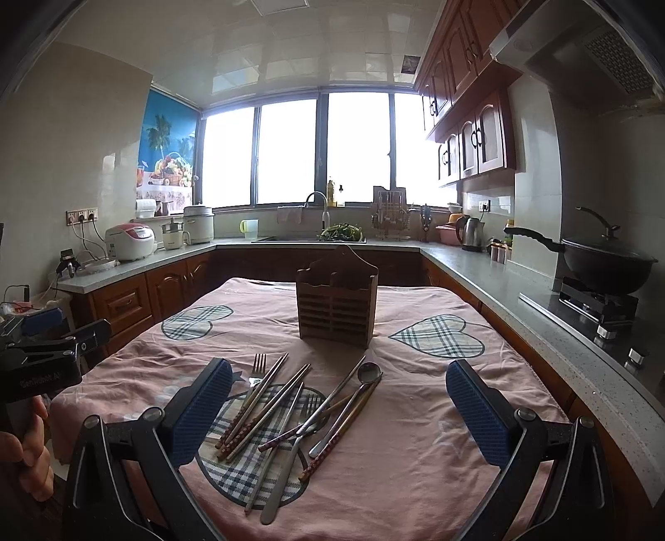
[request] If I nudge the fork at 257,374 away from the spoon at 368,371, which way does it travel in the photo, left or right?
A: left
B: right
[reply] A: left
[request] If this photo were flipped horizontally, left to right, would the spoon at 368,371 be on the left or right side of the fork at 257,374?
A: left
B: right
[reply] A: left
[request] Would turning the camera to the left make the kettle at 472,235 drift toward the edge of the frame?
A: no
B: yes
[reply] B: yes
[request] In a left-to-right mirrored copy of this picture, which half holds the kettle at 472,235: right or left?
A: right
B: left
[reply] B: left
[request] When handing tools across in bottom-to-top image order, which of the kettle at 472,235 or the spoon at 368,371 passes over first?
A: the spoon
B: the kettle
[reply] A: the spoon
